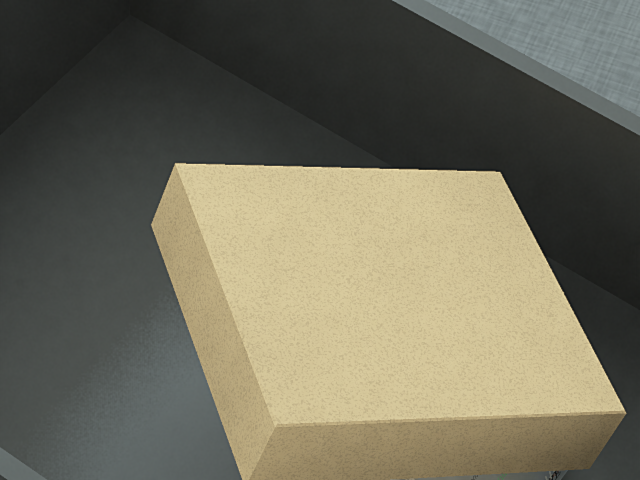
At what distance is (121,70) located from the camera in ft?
3.38

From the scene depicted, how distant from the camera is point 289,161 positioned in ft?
3.27

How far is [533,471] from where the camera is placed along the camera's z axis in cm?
80.7

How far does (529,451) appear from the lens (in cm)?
79.5

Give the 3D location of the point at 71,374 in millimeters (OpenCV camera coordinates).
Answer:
(-115, 62, 920)

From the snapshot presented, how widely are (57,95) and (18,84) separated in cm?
3.1

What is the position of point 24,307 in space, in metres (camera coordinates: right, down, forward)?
(-0.140, 0.032, 0.941)

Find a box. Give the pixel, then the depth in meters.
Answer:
(379, 324), 0.784 meters

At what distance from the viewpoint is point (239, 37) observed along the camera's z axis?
1002 millimetres

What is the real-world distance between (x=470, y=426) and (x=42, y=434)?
0.747 feet

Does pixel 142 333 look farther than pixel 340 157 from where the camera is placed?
No

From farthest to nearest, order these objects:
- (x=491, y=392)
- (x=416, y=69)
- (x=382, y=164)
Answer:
(x=382, y=164) > (x=416, y=69) > (x=491, y=392)

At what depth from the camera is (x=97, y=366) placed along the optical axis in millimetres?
923

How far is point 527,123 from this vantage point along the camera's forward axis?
90.3 centimetres

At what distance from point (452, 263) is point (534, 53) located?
0.25 m

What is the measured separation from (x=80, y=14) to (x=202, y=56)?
0.07 meters

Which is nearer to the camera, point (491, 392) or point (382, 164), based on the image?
point (491, 392)

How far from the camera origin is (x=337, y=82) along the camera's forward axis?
97.5 centimetres
